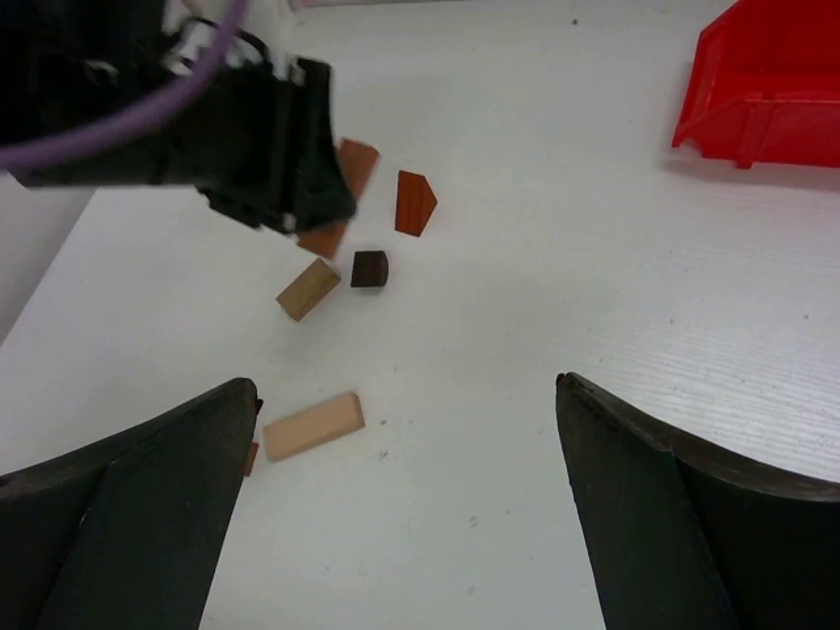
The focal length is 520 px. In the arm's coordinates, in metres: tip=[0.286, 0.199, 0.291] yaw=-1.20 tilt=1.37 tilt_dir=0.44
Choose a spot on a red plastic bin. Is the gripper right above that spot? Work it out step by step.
Red plastic bin: at (763, 97)
Where the gripper would land: (537, 506)
Gap right in the image ≈ 0.194 m
Gap up in the image ≈ 0.241 m
Image right, in the arm's axes = (cos(yaw), sin(yaw)) = (cos(-1.20), sin(-1.20)) = (0.362, -0.932)
Image up, in the arm's axes = (-sin(yaw), cos(yaw)) = (0.932, 0.362)
Move = gap right × image right + gap up × image up = 0.194 × (0.362, -0.932) + 0.241 × (0.932, 0.362) = (0.295, -0.094) m
New position = tip + move = (0.286, 0.199) + (0.295, -0.094) = (0.581, 0.105) m
Distance to move = √(0.295² + (-0.094)²) = 0.310 m
Lined up (within 0.02 m)? 0.310 ≥ 0.02, so no
